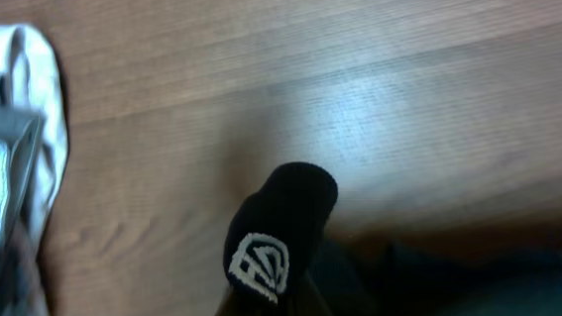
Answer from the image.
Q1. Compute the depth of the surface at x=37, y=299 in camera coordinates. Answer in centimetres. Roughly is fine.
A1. About 25 centimetres.

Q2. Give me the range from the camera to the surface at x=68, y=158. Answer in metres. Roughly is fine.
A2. About 0.27 metres.

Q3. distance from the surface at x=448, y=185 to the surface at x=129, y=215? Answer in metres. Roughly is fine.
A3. About 0.27 metres.

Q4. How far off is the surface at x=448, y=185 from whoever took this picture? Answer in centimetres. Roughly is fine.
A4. About 26 centimetres.

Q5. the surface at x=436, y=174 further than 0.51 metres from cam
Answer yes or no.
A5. No.

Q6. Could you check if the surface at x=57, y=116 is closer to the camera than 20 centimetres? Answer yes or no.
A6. No.

